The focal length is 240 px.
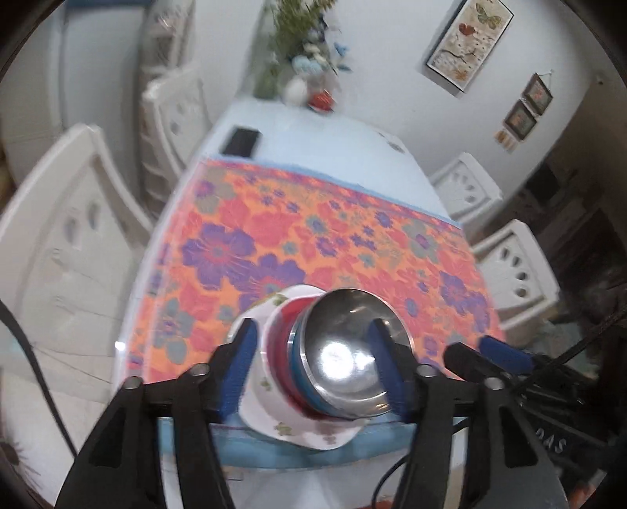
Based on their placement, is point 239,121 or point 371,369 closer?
point 371,369

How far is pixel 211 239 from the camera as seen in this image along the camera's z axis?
0.34 m

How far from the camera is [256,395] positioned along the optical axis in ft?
0.71

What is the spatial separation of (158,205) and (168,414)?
142.4 cm

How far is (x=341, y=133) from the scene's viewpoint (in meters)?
0.80

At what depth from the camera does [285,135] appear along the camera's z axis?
64.1cm

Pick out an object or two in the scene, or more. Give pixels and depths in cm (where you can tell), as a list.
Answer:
- white flowered plate (270, 392)
- steel bowl (344, 345): 21.6 cm

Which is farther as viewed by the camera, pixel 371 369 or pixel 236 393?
pixel 371 369

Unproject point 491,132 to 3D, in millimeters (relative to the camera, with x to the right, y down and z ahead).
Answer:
(1048, -749, 949)

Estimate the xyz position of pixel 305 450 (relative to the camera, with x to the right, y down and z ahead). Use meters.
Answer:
(-0.006, 0.224, 0.220)

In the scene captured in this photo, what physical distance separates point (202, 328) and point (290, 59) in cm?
95.8

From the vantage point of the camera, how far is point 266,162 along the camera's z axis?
0.51 meters

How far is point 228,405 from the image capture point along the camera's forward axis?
6.9 centimetres

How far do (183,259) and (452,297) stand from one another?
52.2 cm

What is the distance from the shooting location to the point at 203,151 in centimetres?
47.9

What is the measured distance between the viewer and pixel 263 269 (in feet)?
1.14

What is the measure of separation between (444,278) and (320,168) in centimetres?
40.4
